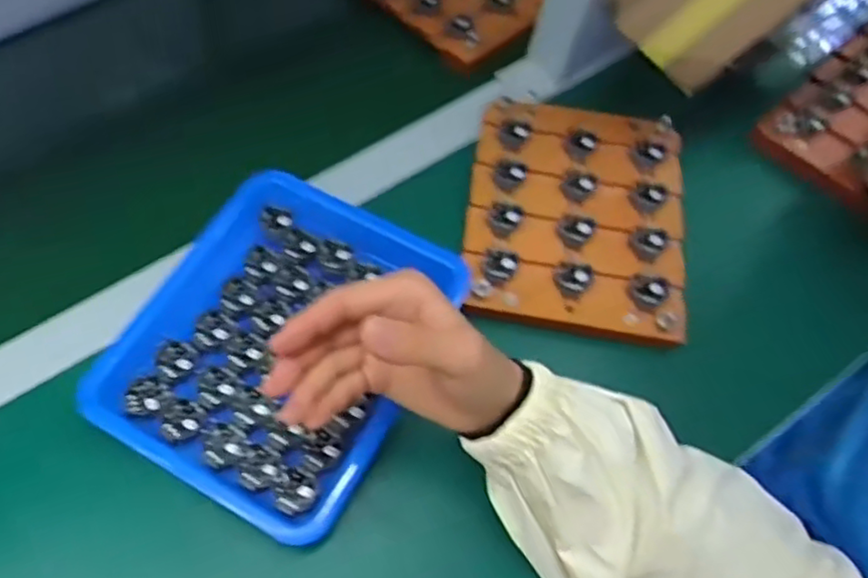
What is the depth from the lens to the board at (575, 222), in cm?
48.0
